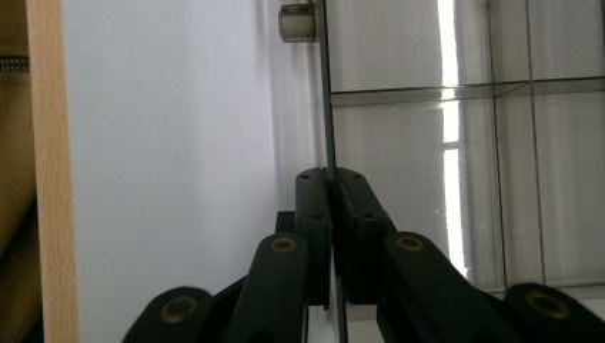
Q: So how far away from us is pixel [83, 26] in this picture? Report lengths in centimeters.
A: ~10.6 centimeters
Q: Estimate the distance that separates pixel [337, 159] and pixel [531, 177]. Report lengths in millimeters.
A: ~77 millimeters
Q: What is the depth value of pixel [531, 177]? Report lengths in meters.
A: ~0.118 meters
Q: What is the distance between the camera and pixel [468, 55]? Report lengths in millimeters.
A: ~115 millimeters
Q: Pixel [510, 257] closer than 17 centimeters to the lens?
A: yep
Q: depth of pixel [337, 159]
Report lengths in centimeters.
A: ~10.5 centimeters
